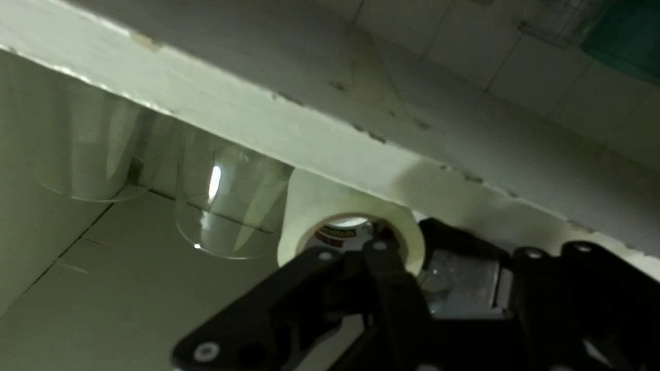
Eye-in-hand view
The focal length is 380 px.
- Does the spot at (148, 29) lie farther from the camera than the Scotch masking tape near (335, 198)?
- No
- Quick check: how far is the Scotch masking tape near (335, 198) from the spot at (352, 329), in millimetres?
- Approx. 326 millimetres
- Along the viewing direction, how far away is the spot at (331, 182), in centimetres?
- Approx. 14.6 centimetres
